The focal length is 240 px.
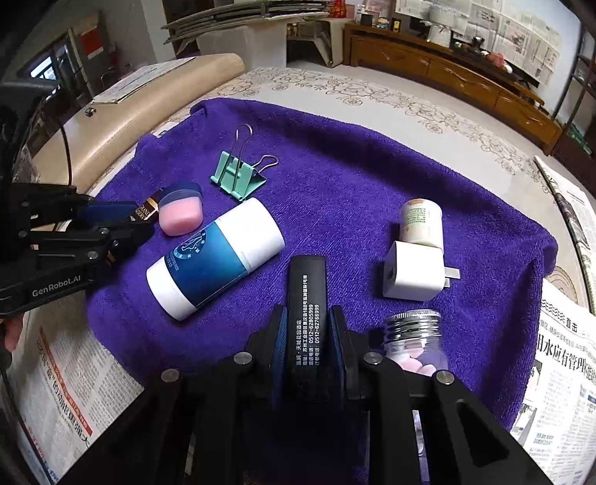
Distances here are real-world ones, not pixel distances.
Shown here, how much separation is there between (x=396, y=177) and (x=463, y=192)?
0.053 m

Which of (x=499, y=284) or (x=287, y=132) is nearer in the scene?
(x=499, y=284)

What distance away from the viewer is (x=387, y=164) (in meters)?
0.165

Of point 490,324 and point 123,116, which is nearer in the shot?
point 490,324

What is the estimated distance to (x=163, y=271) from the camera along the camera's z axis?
107 millimetres

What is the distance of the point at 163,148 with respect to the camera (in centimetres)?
18.5

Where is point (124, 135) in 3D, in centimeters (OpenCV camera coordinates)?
(-24.4, -15.2, 24.5)

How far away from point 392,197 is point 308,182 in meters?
0.065

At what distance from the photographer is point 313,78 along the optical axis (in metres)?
0.325

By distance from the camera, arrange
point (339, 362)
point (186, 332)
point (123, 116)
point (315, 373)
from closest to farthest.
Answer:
point (339, 362)
point (315, 373)
point (186, 332)
point (123, 116)

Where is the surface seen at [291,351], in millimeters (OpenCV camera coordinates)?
(-4, 53, 108)

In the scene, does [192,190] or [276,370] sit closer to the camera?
[276,370]

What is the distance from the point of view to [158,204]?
15.6cm

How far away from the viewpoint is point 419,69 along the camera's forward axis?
4.042ft

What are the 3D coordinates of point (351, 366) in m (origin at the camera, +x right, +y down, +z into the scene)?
(0.018, 0.041, 0.070)

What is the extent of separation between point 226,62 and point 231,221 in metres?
0.396

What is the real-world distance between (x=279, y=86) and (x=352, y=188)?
25.2 centimetres

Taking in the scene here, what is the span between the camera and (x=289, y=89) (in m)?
0.300

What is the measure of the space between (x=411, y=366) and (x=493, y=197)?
13.3cm

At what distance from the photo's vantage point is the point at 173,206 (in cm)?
15.2

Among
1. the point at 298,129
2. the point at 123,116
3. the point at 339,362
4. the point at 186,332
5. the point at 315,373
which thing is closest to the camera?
the point at 339,362

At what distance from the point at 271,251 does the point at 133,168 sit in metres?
0.159

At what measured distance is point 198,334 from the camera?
123mm
